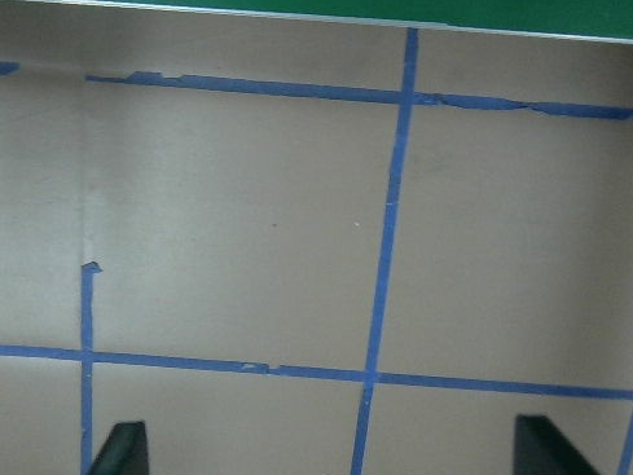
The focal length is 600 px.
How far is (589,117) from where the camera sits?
1.567 ft

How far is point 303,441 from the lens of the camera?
54.8cm

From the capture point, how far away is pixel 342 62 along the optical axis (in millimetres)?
459

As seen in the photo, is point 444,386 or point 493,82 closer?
point 493,82

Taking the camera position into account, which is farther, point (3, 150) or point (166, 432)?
point (166, 432)

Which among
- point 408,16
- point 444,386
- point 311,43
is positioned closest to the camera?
point 408,16

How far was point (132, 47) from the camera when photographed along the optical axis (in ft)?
1.474

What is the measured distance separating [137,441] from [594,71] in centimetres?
45.4

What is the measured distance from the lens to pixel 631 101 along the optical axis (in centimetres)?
47.5

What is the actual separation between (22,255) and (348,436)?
325mm

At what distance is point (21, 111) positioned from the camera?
459 mm

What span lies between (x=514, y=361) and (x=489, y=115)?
214 mm

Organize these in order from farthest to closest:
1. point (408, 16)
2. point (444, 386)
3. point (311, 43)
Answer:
point (444, 386) → point (311, 43) → point (408, 16)

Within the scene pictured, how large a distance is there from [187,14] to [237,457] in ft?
1.264

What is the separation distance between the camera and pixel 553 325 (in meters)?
0.525

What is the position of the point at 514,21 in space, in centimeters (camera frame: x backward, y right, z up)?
(-38.5, 12.7, 13.9)

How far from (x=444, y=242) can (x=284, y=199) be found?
0.137 metres

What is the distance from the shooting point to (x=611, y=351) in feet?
1.750

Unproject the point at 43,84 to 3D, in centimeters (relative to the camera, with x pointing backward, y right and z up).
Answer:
(-45.4, -21.4, 12.0)

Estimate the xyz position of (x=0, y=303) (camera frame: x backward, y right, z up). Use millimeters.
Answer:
(-502, -271, -57)

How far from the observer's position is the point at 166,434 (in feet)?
1.775

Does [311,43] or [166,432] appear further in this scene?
[166,432]

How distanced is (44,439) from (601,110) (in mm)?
552
